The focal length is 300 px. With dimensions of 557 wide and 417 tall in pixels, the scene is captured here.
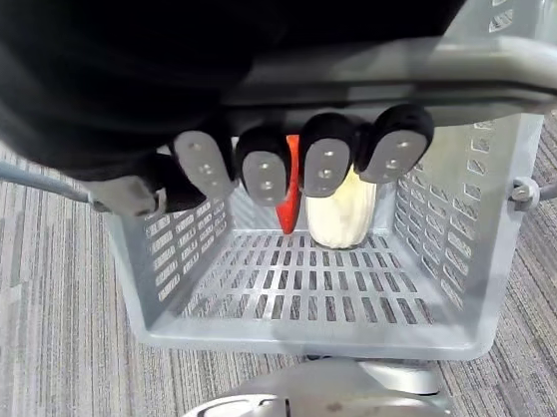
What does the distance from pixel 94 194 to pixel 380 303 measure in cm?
23.0

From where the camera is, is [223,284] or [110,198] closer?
[110,198]

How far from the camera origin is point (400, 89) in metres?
0.067

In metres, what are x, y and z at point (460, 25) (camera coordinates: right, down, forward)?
(0.113, -0.113, 0.191)

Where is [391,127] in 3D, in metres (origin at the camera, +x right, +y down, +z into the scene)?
(0.028, -0.020, 0.075)

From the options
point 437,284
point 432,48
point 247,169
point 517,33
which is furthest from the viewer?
point 437,284

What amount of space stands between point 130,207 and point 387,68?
0.081 metres

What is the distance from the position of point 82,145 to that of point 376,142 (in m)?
0.068

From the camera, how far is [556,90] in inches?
2.59

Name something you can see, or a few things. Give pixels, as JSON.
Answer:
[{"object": "grey plastic basket", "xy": [303, 300]}, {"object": "orange carrot", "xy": [288, 194]}, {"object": "pale vegetable", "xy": [336, 214]}]

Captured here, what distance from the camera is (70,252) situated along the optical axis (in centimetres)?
69.7

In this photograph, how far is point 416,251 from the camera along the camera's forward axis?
0.301m

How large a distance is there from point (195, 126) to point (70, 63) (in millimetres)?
29

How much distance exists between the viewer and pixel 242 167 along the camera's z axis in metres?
0.083

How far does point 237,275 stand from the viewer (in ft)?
1.014

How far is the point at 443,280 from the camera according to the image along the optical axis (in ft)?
0.826

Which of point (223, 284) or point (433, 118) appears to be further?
point (223, 284)

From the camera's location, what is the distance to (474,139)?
204 mm
